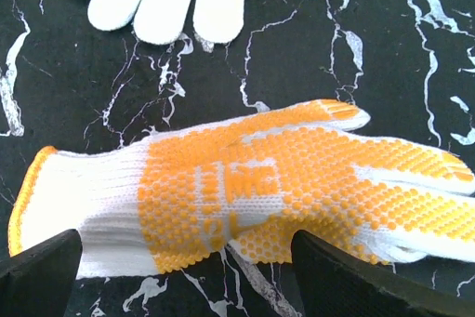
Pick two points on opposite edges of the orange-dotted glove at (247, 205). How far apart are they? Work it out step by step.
Actual size ≈ 7.0 cm
Endpoints: (245, 117), (249, 260)
Size in pixels = √((249 - 245)² + (260 - 117)²) = 143 px
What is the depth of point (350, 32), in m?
0.214
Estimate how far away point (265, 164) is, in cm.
14.8
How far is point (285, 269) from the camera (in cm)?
17.3
